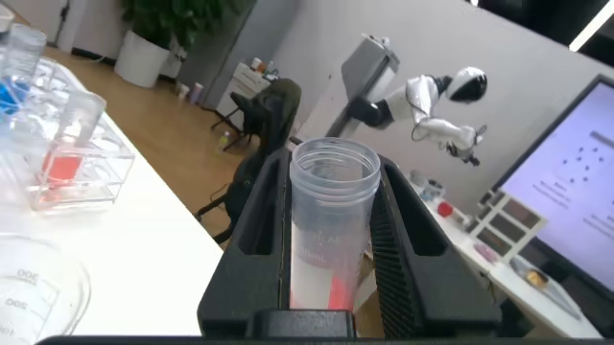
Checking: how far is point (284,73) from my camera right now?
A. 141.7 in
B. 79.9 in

A.

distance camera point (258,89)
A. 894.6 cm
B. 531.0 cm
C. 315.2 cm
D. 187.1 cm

C.

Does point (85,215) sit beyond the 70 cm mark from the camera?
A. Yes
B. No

B.

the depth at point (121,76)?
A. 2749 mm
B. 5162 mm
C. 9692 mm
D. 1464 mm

A.

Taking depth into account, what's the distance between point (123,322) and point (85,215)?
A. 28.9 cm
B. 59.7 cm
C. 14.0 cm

C.

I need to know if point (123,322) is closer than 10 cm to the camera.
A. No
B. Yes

A.

